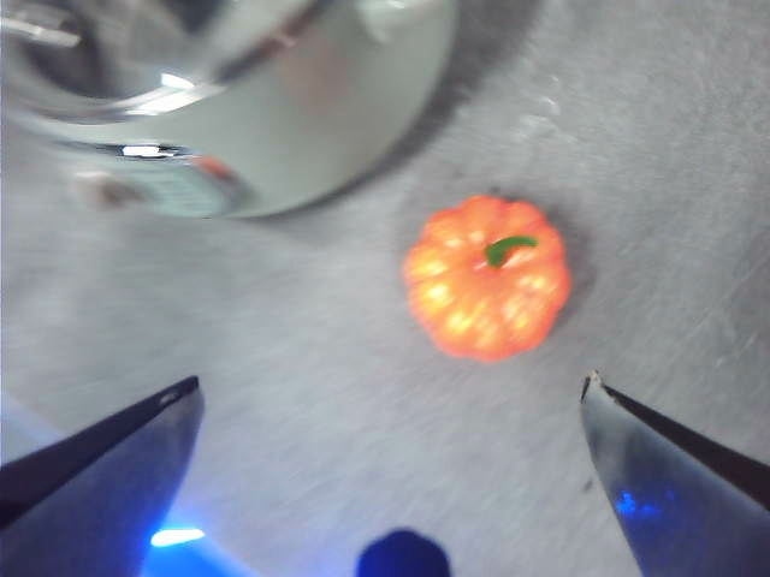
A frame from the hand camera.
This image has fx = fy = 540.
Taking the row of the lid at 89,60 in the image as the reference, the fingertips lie below it.
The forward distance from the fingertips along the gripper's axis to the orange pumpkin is 13.3 cm.
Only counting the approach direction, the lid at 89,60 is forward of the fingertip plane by 22.9 cm.
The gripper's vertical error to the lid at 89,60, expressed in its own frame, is 8.1 cm up.
